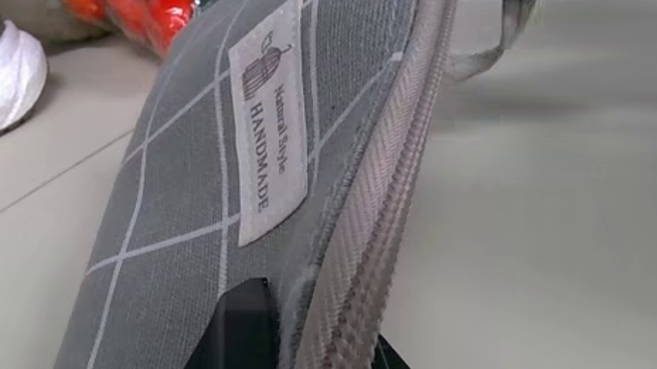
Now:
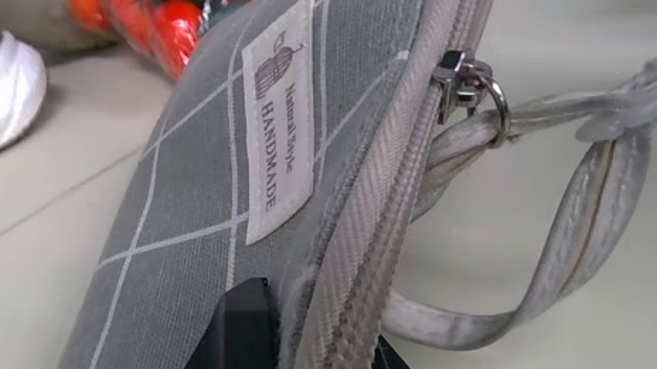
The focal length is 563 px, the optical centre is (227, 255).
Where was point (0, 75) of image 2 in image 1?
[5, 60]
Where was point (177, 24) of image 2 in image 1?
[172, 12]
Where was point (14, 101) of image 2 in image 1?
[18, 84]
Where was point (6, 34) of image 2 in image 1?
[8, 23]
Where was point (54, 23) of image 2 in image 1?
[50, 14]
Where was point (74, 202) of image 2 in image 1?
[83, 172]
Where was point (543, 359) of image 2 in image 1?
[499, 263]
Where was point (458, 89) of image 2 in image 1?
moved
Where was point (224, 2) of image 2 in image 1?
out of view
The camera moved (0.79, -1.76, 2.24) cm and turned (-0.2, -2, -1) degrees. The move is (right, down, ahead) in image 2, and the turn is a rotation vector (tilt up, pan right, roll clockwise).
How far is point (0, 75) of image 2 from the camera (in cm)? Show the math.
Same point in image 1: (5, 60)
Lens distortion: small
Without the rotation = (5, 60) rotated by (0.2, 2, 1) degrees = (31, 57)
Disparity in x = 31 - 0 = 31 px
Pixels from centre = 31 - 227 = -196 px
Depth = (focal length × move right - pixels from centre × move ahead) / disparity = (563 × 0.79 - (-196) × 2.24) / 31 = (444.77 - (-439.04)) / 31 = 883.81 / 31 = 28.5 cm
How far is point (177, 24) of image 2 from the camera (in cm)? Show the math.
Same point in image 1: (172, 12)
Lens distortion: small
Without the rotation = (172, 12) rotated by (0.2, 2, 1) degrees = (196, 10)
Disparity in x = 196 - 177 = 19 px
Pixels from centre = 196 - 227 = -31 px
Depth = (focal length × move right - pixels from centre × move ahead) / disparity = (563 × 0.79 - (-31) × 2.24) / 19 = (444.77 - (-69.44)) / 19 = 514.21 / 19 = 27.1 cm
